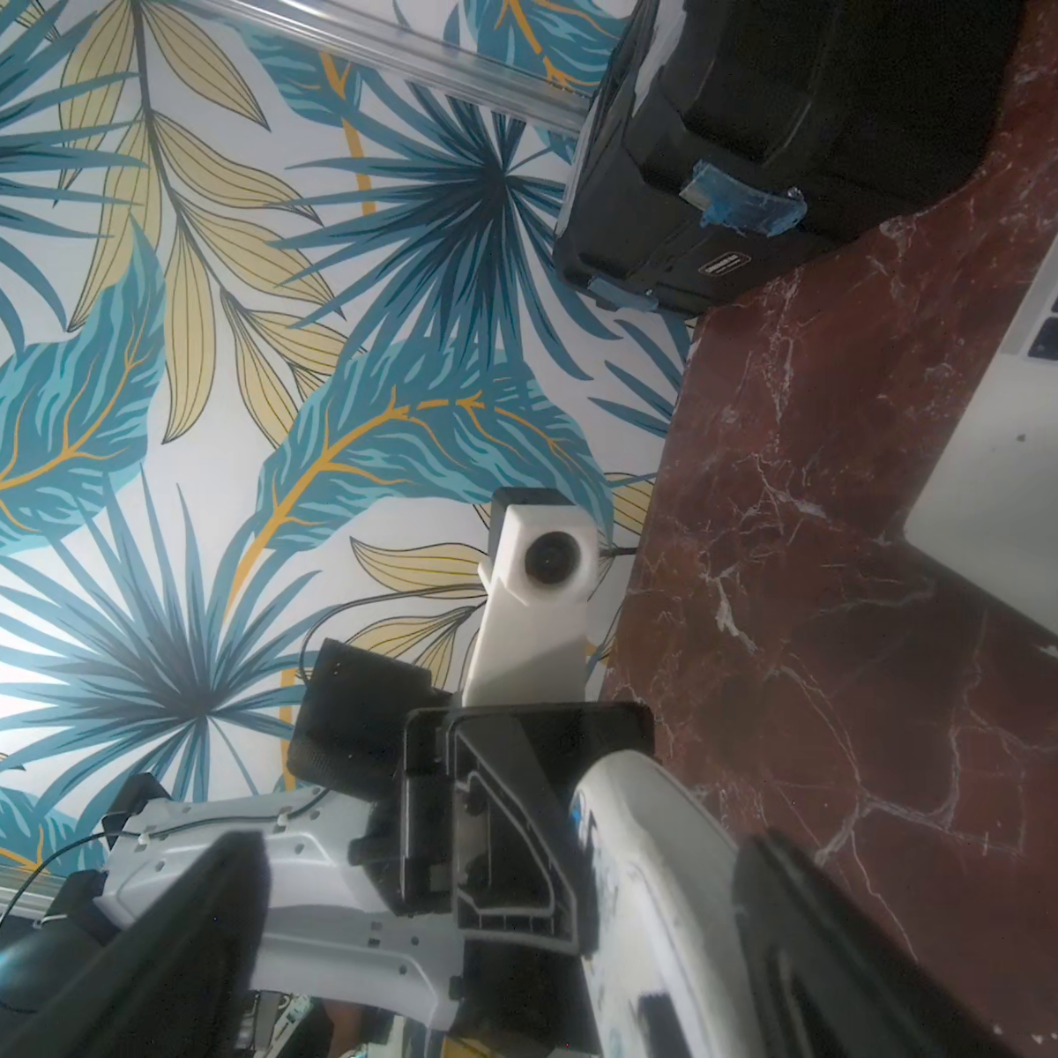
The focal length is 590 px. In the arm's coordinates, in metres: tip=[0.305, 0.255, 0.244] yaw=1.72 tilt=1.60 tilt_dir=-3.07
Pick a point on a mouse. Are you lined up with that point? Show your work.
Mouse: at (653, 871)
Going straight down, the gripper lands at: (709, 914)
Error right in the image ≈ -0.008 m
Error up in the image ≈ 0.013 m
Image right, in the arm's axes = (cos(yaw), sin(yaw)) = (cos(1.72), sin(1.72)) = (-0.149, 0.989)
Image up, in the arm's axes = (-sin(yaw), cos(yaw)) = (-0.989, -0.149)
Move = error right × image right + error up × image up = -0.008 × (-0.149, 0.989) + 0.013 × (-0.989, -0.149) = (-0.012, -0.010) m
Goal = tip + move = (0.305, 0.255) + (-0.012, -0.010) = (0.293, 0.245) m
Distance to move = √((-0.012)² + (-0.010)²) = 0.016 m
Lined up (within 0.02 m)? 0.016 < 0.02, so yes
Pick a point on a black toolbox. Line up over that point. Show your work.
Black toolbox: at (789, 119)
Going straight down, the gripper lands at: (709, 914)
Error right in the image ≈ 0.191 m
Error up in the image ≈ 0.305 m
Image right, in the arm's axes = (cos(yaw), sin(yaw)) = (cos(1.72), sin(1.72)) = (-0.149, 0.989)
Image up, in the arm's axes = (-sin(yaw), cos(yaw)) = (-0.989, -0.149)
Move = error right × image right + error up × image up = 0.191 × (-0.149, 0.989) + 0.305 × (-0.989, -0.149) = (-0.330, 0.143) m
Goal = tip + move = (0.305, 0.255) + (-0.330, 0.143) = (-0.025, 0.398) m
Distance to move = √((-0.330)² + 0.143²) = 0.360 m
Lined up to begin with (within 0.02 m)? 0.360 ≥ 0.02, so no
